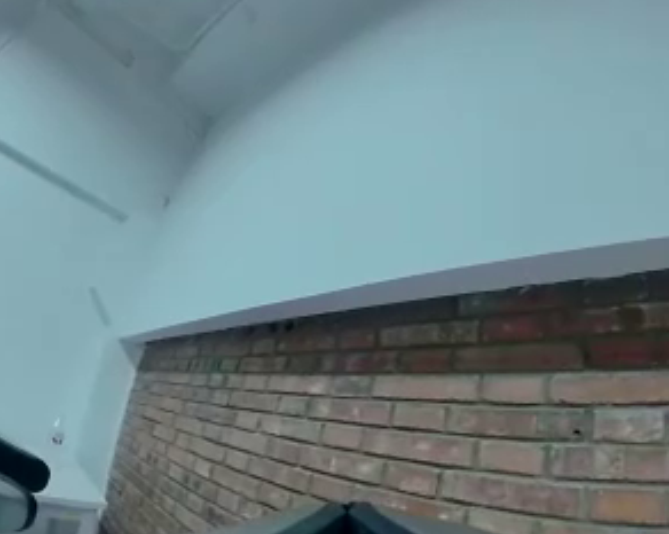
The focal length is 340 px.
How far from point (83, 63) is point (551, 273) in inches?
112.02

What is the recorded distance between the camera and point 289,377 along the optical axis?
0.890m

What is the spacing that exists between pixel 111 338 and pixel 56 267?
495 mm

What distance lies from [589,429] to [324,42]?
2041 mm

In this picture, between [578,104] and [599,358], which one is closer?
[599,358]

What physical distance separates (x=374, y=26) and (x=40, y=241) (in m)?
1.960

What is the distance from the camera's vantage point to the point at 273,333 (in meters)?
1.030

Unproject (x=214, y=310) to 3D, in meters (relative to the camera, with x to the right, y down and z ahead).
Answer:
(-0.374, 0.127, 1.047)

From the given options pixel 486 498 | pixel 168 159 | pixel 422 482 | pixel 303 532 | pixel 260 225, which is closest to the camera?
pixel 303 532

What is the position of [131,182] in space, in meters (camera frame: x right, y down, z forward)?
(-1.269, -0.572, 2.068)

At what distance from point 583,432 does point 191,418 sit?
46.49 inches

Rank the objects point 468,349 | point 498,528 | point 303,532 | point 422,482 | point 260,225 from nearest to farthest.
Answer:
1. point 303,532
2. point 498,528
3. point 422,482
4. point 468,349
5. point 260,225

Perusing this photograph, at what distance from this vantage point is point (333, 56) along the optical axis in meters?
1.545

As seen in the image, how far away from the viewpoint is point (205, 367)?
120.9 centimetres

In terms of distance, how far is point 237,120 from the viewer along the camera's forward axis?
2.046 meters

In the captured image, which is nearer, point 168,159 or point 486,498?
point 486,498

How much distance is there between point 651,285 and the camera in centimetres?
45.3

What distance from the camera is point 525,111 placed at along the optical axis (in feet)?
2.106

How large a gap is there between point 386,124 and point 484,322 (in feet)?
1.965

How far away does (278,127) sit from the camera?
1.482 metres

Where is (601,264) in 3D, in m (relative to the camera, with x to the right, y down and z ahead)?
(0.407, -0.020, 0.456)

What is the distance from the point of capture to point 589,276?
486mm
